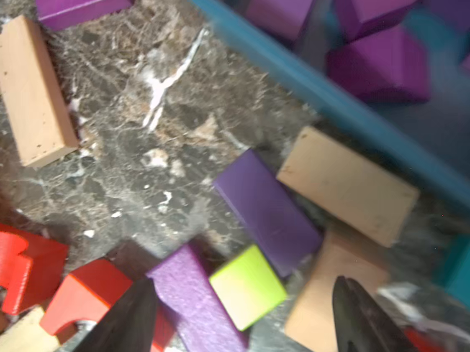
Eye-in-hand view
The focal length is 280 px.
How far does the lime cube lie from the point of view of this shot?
14.8 cm
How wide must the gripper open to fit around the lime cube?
3.1 cm
